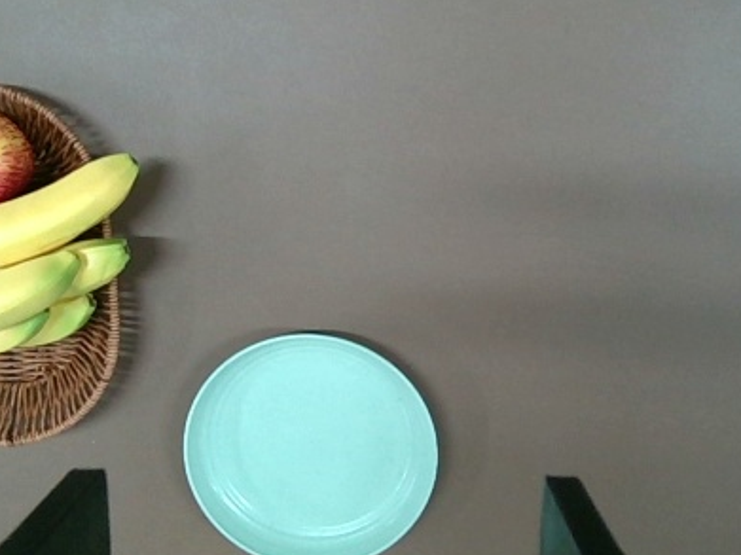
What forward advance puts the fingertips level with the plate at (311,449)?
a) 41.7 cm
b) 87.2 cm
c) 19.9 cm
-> a) 41.7 cm
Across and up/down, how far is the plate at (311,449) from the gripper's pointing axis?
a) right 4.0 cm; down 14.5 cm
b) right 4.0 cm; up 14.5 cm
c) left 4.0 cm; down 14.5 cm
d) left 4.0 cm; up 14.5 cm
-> c) left 4.0 cm; down 14.5 cm
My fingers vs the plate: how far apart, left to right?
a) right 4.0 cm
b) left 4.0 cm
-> b) left 4.0 cm
